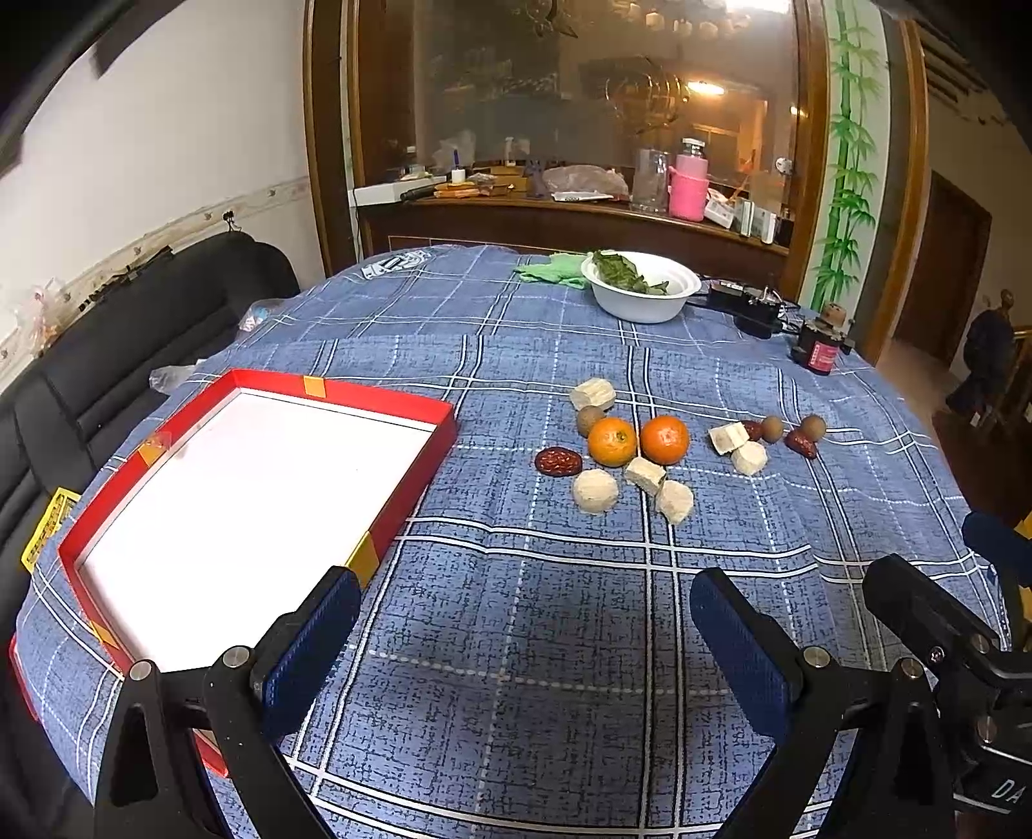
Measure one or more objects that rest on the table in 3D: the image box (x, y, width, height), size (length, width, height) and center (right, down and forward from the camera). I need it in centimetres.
white cube snack: [572, 469, 47, 45]; [2.5, 2.2, 1.8]; [4.7, 4.5, 23.0] cm
white cube snack: [625, 456, 41, 41]; [2.4, 1.4, 1.8]; [8.1, 3.8, 23.9] cm

